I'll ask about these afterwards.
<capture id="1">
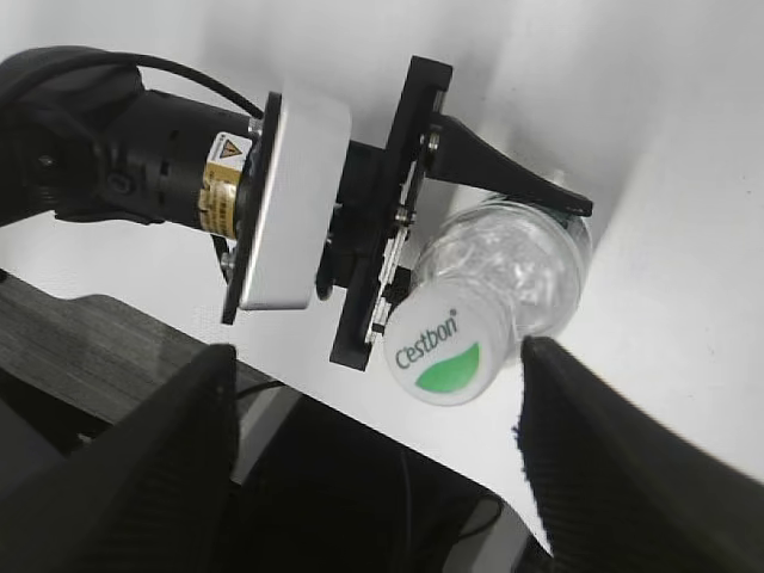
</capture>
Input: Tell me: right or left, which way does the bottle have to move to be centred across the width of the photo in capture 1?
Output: left
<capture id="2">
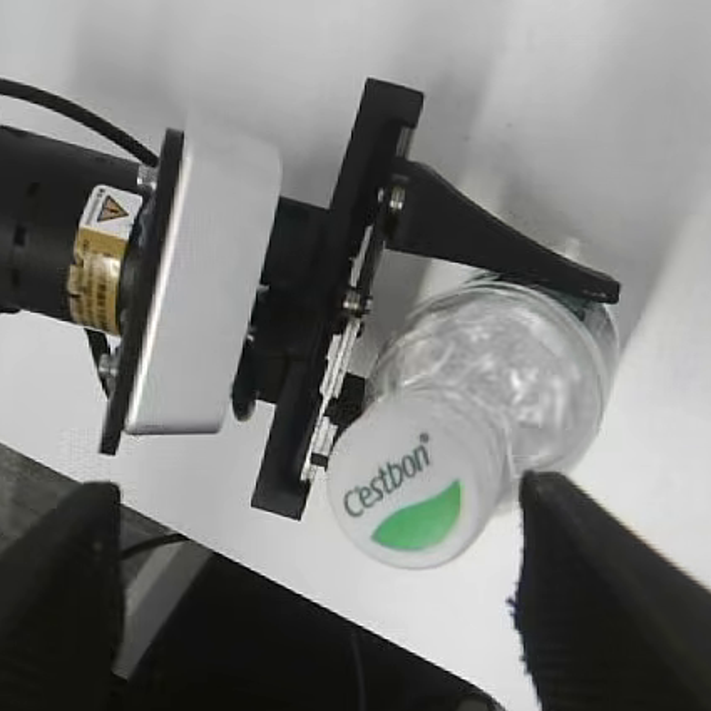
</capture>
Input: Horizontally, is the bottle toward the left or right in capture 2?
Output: right
